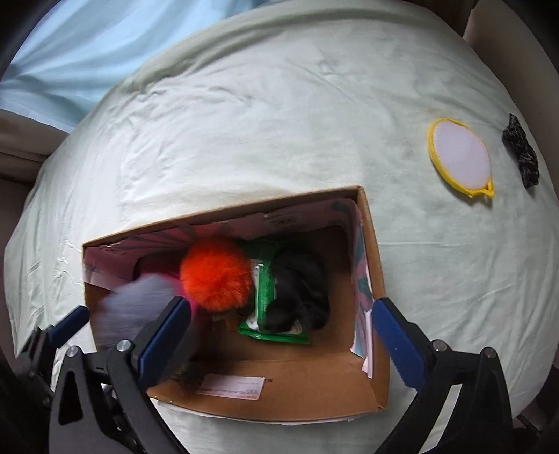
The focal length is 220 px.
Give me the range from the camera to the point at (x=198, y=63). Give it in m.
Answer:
0.294 meters.
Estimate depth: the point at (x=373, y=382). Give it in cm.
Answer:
12.6 centimeters.
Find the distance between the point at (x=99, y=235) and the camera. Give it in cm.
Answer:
30.3 centimeters.
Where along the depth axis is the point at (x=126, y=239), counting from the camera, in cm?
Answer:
17.7 centimeters.
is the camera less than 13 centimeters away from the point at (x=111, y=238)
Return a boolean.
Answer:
False
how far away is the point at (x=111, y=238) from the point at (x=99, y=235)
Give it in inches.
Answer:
8.2 inches.
